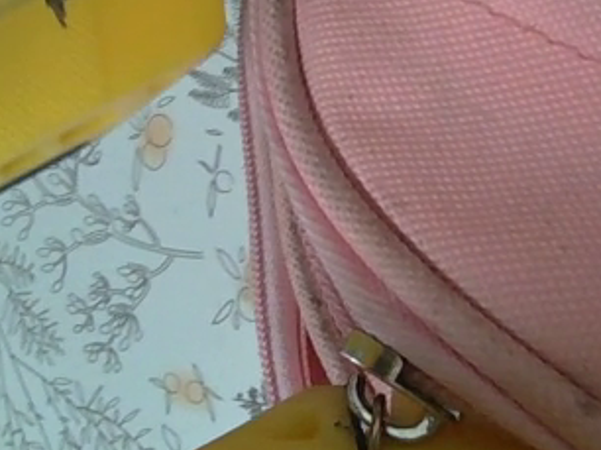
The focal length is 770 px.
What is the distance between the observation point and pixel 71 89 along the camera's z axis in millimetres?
114

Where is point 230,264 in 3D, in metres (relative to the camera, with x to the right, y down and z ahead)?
(-0.020, 0.011, 0.230)

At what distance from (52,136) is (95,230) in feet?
0.473

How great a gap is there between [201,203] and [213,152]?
1.6 centimetres

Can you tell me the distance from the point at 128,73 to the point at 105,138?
14.3 centimetres

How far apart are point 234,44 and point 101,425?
129 millimetres

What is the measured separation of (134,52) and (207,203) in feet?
0.391

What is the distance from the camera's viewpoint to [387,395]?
7.8 cm

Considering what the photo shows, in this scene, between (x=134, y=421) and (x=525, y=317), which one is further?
(x=134, y=421)

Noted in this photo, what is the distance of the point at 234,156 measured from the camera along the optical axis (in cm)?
22.7

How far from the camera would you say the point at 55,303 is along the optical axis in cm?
26.6

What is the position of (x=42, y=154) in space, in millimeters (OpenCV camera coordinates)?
(-39, -11, 120)

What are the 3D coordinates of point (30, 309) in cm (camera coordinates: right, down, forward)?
(-9.2, 2.8, 27.3)

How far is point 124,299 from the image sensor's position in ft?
0.822

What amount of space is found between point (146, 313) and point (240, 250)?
4.1 centimetres

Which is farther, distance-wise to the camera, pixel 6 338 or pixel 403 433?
pixel 6 338

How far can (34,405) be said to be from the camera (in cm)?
27.3

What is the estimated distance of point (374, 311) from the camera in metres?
0.081

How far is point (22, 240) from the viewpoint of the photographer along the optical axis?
0.273m

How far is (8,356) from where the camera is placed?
279 mm
